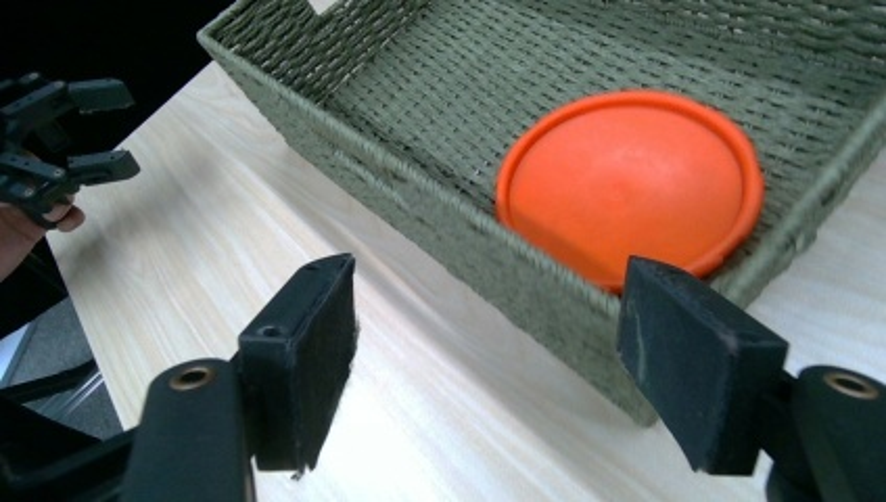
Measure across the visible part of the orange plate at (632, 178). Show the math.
True size ≈ 14.0 cm
Opposite edges: (542, 122), (731, 248)
Apparent size = √((731 - 542)² + (248 - 122)²) = 227 px
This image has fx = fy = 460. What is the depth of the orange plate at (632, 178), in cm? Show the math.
Distance from the camera = focal length × true size / apparent size = 460 × 14.0 / 227 = 28.4 cm
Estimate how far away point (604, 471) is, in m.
0.23
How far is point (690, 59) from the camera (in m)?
0.32
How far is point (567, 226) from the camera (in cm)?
27.3
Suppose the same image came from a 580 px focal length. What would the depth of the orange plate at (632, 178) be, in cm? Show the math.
Distance from the camera = focal length × true size / apparent size = 580 × 14.0 / 227 = 35.8 cm
